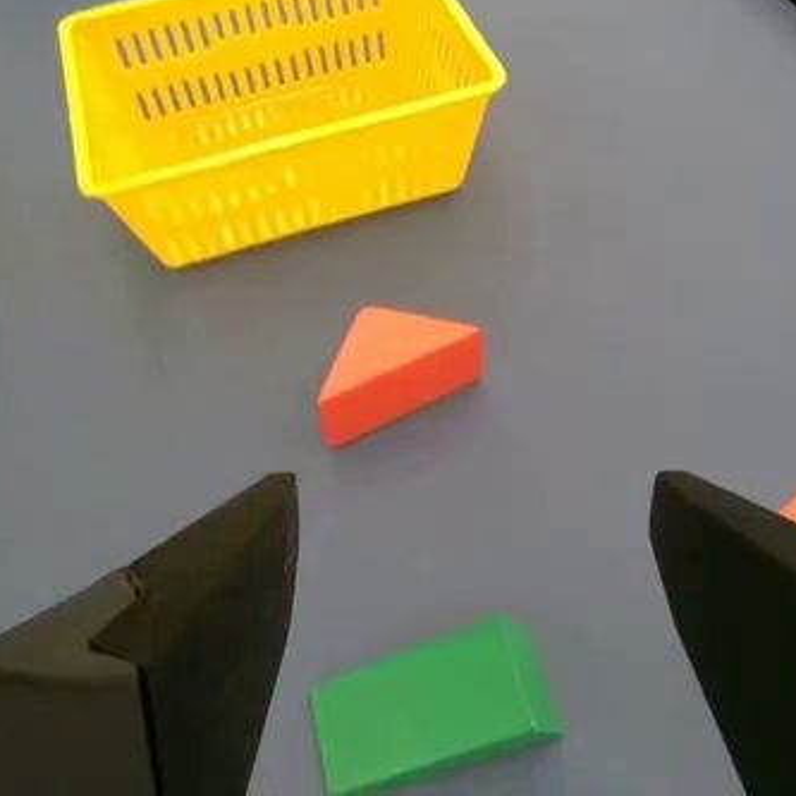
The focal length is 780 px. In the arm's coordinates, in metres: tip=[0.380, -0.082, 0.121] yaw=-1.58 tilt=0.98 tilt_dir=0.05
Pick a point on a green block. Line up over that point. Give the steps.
Green block: at (441, 708)
Going straight down, the gripper lands at: (475, 691)
Error right in the picture ≈ -0.009 m
Error up in the picture ≈ -0.003 m
Picture right, in the arm's axes = (cos(yaw), sin(yaw)) = (cos(-1.58), sin(-1.58)) = (-0.009, -1.000)
Picture up, in the arm's axes = (-sin(yaw), cos(yaw)) = (1.000, -0.009)
Move = error right × picture right + error up × picture up = -0.009 × (-0.009, -1.000) + (-0.003) × (1.000, -0.009) = (-0.003, 0.009) m
New position = tip + move = (0.380, -0.082) + (-0.003, 0.009) = (0.377, -0.073) m
Length of the move = √((-0.003)² + 0.009²) = 0.009 m
Lined up already (within 0.02 m)? 0.009 < 0.02, so yes
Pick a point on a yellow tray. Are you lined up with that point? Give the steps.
Yellow tray: at (283, 87)
Going straight down, the gripper lands at: (475, 691)
Error right in the picture ≈ -0.073 m
Error up in the picture ≈ 0.261 m
Picture right, in the arm's axes = (cos(yaw), sin(yaw)) = (cos(-1.58), sin(-1.58)) = (-0.009, -1.000)
Picture up, in the arm's axes = (-sin(yaw), cos(yaw)) = (1.000, -0.009)
Move = error right × picture right + error up × picture up = -0.073 × (-0.009, -1.000) + 0.261 × (1.000, -0.009) = (0.262, 0.071) m
New position = tip + move = (0.380, -0.082) + (0.262, 0.071) = (0.642, -0.011) m
Length of the move = √(0.262² + 0.071²) = 0.271 m
Lined up (within 0.02 m)? 0.271 ≥ 0.02, so no
